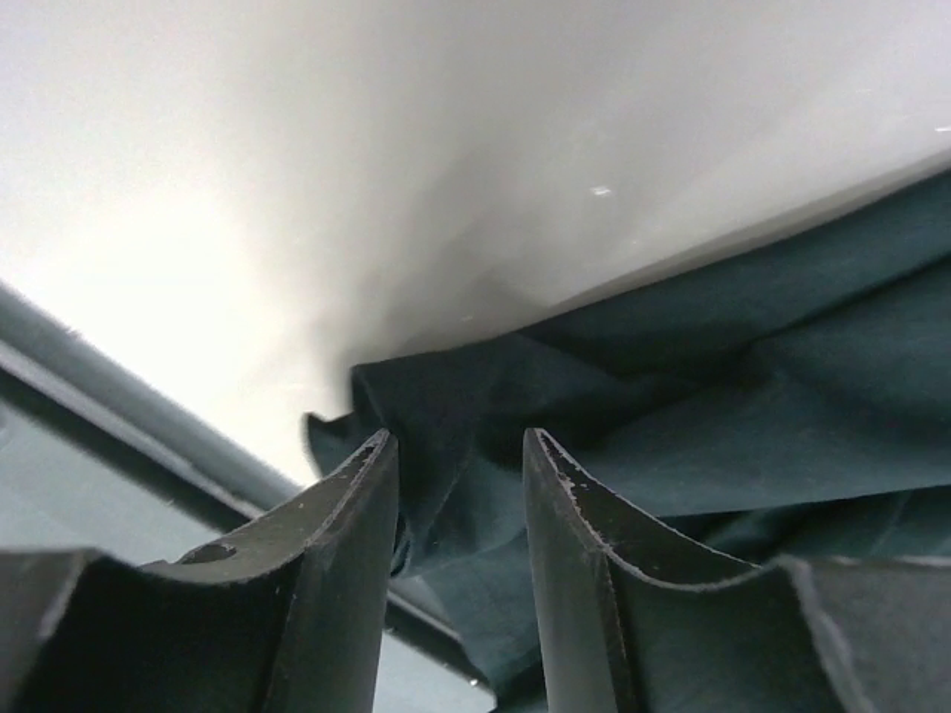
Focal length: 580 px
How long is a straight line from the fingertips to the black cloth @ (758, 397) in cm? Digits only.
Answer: 8.4
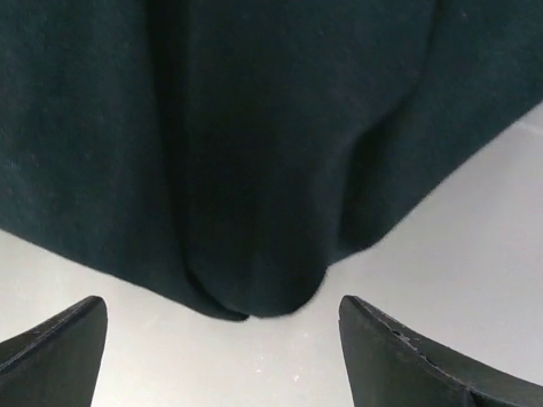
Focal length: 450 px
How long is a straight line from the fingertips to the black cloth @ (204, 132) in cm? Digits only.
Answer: 6.2
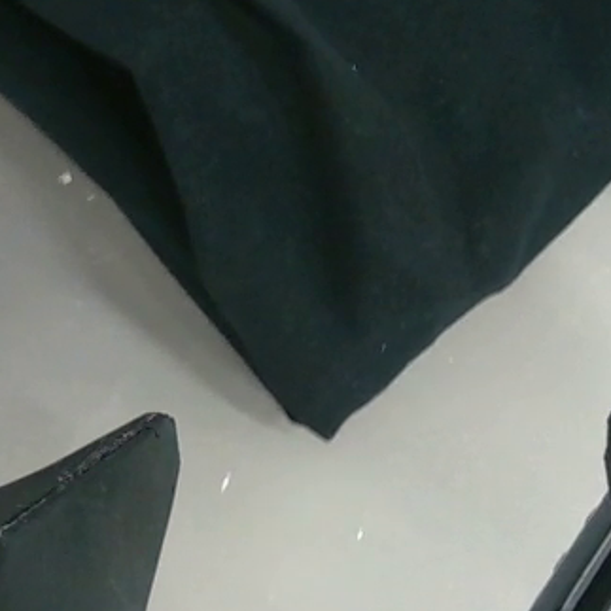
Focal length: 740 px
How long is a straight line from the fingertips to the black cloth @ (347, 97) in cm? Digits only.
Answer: 6.8
